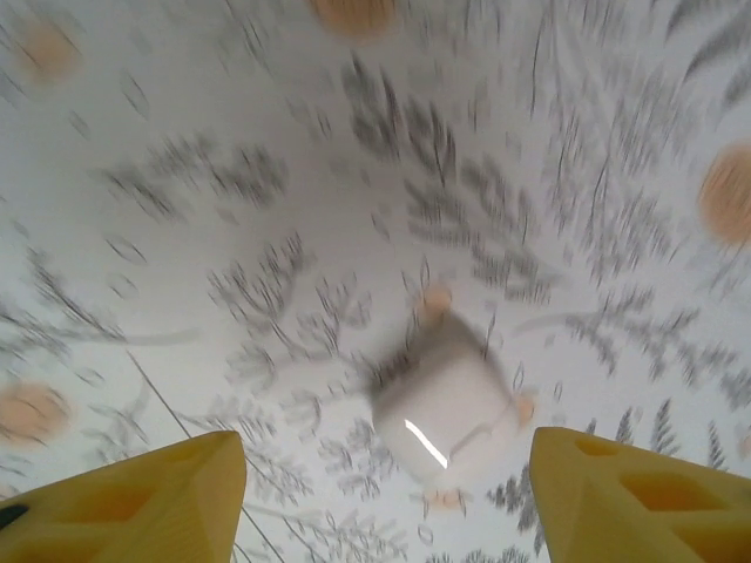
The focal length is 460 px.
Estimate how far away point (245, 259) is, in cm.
14.7
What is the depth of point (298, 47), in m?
0.142
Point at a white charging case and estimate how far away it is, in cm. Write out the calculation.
Position in the image: (447, 419)
Edge pixels: (397, 460), (499, 373)
Size in the image = √((499 − 397)² + (460 − 373)²) = 134 px
Actual size ≈ 4.6 cm
Distance from the camera = focal length × actual size / size in the image = 460 × 4.6 / 134 = 15.8 cm
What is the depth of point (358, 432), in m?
0.165
